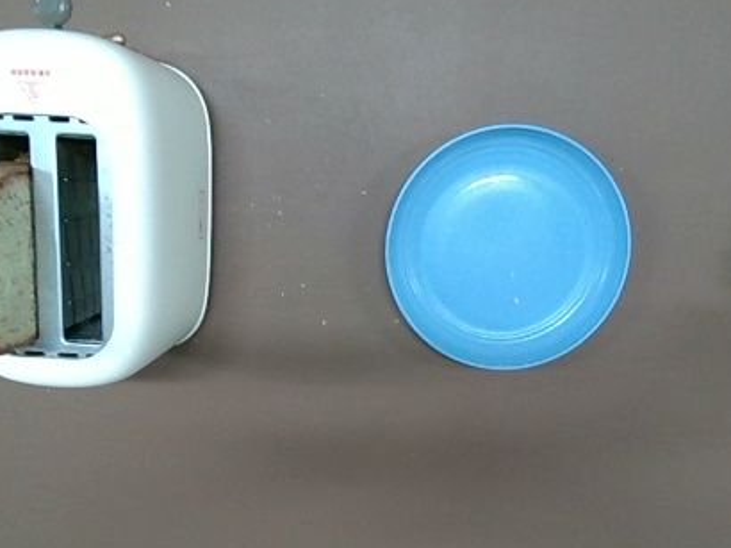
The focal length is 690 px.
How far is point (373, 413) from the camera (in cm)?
61.6
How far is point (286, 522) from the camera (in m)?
0.641
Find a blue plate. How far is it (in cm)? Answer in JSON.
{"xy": [509, 245], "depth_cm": 57.7}
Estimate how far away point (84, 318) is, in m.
0.477
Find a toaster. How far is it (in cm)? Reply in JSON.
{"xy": [134, 200], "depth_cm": 42.4}
